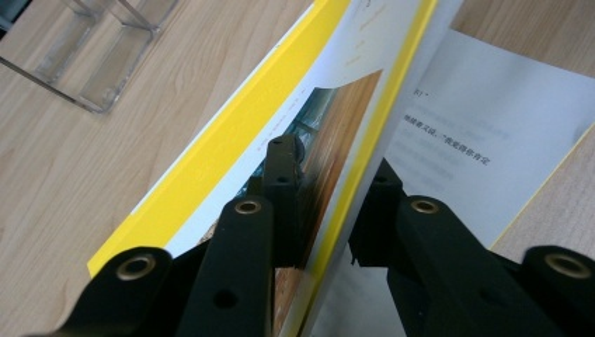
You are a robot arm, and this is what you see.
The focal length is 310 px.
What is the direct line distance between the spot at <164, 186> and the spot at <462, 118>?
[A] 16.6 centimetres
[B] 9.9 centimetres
A
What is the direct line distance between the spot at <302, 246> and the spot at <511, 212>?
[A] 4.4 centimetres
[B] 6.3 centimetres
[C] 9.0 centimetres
C
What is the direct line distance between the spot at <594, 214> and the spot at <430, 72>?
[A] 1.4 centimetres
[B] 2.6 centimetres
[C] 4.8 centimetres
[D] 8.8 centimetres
D
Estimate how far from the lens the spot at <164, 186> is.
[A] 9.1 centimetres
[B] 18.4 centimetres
B
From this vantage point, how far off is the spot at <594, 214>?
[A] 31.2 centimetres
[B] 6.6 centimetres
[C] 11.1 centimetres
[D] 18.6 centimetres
C
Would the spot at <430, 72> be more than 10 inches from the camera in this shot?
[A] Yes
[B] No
B
